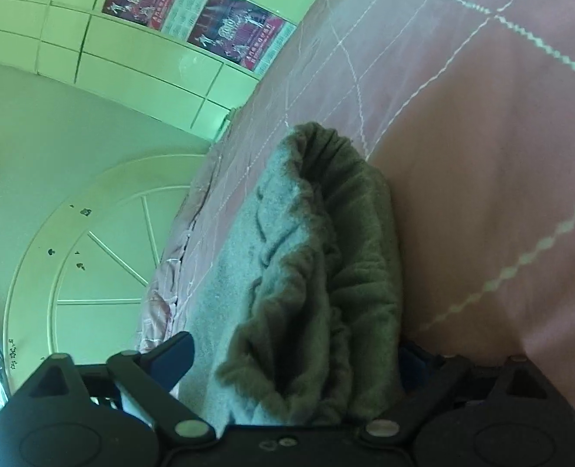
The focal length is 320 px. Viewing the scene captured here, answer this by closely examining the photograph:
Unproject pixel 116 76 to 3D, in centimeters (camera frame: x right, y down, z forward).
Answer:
(-110.5, -104.3, 174.2)

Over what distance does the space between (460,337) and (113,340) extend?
1.317 m

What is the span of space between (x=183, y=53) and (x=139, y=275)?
51.64 inches

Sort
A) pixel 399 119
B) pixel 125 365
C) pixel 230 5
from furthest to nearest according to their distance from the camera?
pixel 230 5 > pixel 399 119 > pixel 125 365

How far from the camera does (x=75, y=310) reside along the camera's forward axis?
1.089 meters

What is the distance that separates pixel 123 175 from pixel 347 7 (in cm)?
146.6

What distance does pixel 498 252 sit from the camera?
0.109 metres

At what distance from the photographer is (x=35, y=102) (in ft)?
4.946

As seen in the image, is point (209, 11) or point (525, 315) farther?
point (209, 11)

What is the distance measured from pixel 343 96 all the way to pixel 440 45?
0.508 feet

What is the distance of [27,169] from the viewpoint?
1.290 meters

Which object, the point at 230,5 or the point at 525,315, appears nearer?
the point at 525,315

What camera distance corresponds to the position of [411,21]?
0.262m

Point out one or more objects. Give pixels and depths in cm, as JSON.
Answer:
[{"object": "wardrobe", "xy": [123, 61], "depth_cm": 167.0}]

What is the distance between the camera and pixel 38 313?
0.988 metres

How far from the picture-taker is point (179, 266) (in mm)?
1028

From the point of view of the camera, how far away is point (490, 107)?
13.6 cm

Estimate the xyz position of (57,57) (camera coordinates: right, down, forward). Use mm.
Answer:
(-1519, -1214, 1536)
